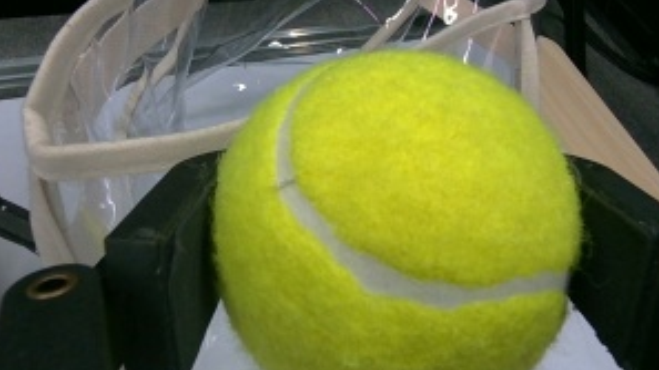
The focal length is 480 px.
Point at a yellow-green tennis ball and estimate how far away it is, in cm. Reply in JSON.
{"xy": [396, 235], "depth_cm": 6.6}
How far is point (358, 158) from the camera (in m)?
0.07
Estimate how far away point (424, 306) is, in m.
0.07
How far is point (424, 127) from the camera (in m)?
0.07
